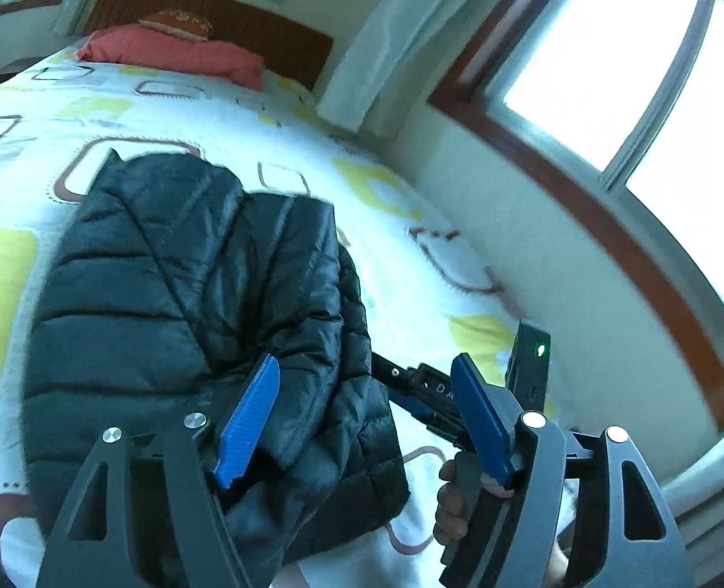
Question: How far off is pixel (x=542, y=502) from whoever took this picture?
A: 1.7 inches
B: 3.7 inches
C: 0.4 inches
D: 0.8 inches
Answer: A

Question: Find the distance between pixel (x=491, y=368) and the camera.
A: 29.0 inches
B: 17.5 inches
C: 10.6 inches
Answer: B

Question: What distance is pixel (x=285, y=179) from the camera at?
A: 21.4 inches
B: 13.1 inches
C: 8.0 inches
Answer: A

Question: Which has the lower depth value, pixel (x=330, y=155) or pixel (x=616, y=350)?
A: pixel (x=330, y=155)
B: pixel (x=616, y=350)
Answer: B

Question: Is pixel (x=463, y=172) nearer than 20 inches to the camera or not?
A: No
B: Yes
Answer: A

